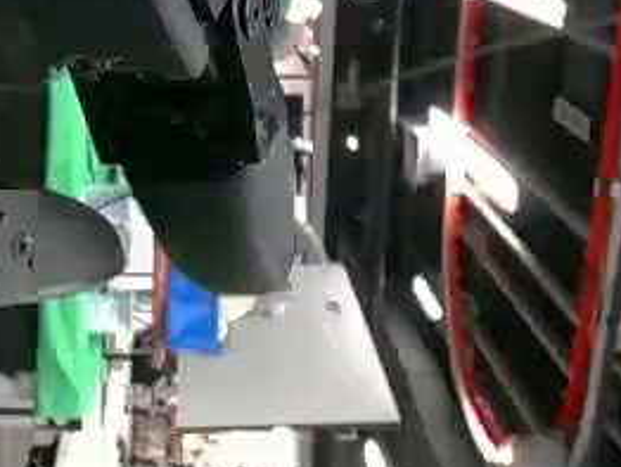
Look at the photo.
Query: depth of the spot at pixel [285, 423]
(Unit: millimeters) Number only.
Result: 1527
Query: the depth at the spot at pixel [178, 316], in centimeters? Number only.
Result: 127.1
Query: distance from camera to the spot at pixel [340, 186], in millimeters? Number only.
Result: 6260
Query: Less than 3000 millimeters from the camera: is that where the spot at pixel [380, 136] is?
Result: no
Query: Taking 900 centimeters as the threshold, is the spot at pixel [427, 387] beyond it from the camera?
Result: no
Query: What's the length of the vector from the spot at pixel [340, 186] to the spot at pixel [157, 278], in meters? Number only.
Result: 5.028
